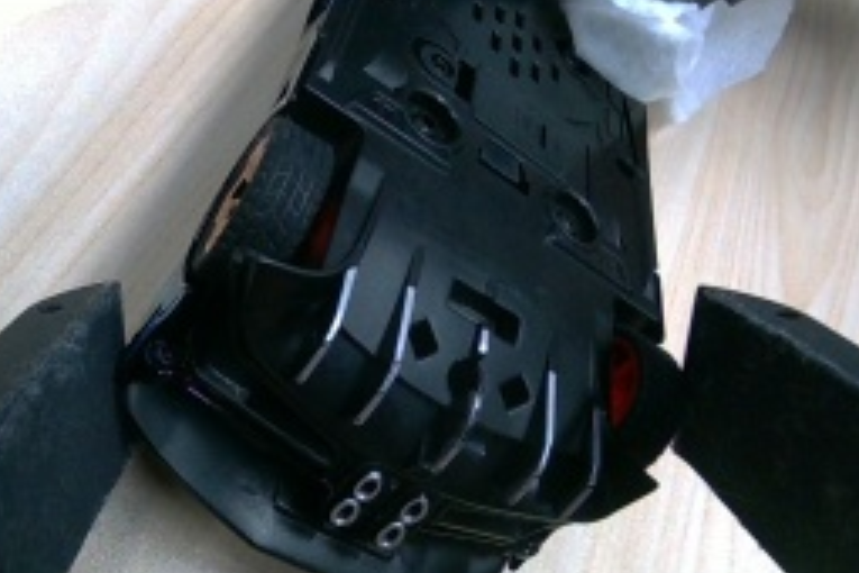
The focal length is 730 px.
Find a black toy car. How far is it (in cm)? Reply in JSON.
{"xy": [385, 385], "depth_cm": 7.5}
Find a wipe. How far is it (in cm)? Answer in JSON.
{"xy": [675, 48], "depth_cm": 12.9}
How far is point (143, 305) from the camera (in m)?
0.118
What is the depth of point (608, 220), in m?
0.103
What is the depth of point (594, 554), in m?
0.132
